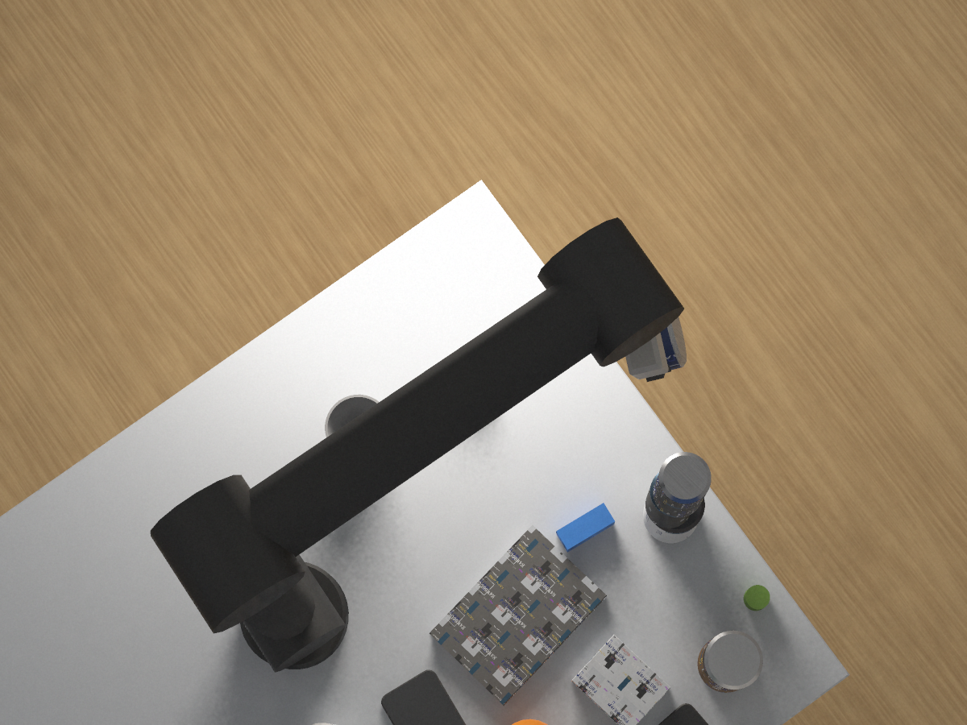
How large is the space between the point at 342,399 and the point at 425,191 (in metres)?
0.99

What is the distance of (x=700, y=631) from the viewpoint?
2.43 metres

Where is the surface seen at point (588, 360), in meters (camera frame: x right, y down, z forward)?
(0.128, -0.002, 2.499)

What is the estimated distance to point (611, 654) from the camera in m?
2.40

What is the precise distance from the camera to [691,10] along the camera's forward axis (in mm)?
3394

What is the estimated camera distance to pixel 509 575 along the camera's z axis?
95.85 inches

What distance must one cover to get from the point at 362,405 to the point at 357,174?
3.224ft

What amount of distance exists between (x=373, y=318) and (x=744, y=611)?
1.874 ft

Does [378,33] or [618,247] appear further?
[378,33]

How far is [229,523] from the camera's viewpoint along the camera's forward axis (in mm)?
1786

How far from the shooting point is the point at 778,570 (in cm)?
321.6

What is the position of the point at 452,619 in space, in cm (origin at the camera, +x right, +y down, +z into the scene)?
(-3.7, 30.4, 242.7)

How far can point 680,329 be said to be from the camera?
2244mm

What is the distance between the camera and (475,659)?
2418 millimetres

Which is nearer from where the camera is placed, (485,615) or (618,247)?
(618,247)

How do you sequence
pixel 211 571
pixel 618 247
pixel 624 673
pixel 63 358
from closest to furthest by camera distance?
1. pixel 211 571
2. pixel 618 247
3. pixel 624 673
4. pixel 63 358

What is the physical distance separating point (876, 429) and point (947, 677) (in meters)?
0.40
